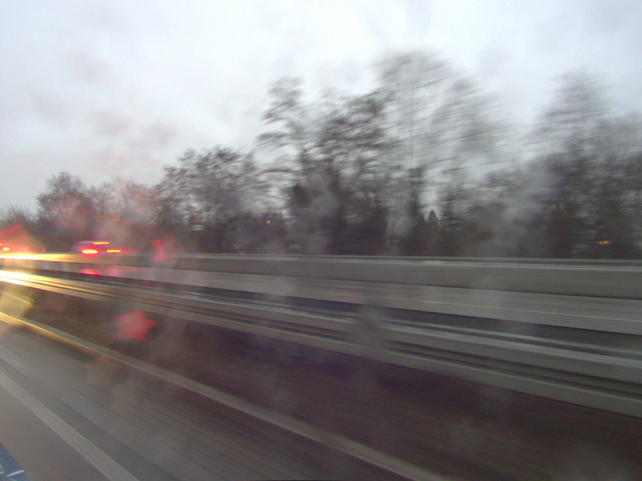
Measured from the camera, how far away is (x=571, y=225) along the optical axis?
1747cm

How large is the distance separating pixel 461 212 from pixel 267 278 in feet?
61.7

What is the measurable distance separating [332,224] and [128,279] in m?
22.9

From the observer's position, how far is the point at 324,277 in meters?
3.94

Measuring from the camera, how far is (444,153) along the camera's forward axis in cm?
1948

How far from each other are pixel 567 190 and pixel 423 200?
6.63 metres

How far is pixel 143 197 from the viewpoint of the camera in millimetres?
39489

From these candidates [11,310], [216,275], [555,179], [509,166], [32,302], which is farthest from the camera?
[509,166]

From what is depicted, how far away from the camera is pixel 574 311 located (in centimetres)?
280

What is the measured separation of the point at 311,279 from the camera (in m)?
4.05

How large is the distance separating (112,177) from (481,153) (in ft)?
125

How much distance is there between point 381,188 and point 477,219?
21.8ft

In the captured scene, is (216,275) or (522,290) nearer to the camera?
(522,290)

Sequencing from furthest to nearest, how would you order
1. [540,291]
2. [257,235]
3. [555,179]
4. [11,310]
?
[257,235] > [555,179] > [11,310] > [540,291]

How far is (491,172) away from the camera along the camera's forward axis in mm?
22745

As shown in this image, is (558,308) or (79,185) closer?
(558,308)

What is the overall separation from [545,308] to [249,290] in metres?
9.75

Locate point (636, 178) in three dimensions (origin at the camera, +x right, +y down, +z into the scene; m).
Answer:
(11.71, -2.23, 15.55)

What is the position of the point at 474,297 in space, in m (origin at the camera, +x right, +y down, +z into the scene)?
(1.17, 0.43, 3.14)

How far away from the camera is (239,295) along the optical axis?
34.4 ft

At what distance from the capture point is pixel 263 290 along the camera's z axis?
11.9m

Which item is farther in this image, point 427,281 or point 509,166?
point 509,166

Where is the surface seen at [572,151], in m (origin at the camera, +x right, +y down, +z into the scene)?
(11.54, -3.98, 19.04)
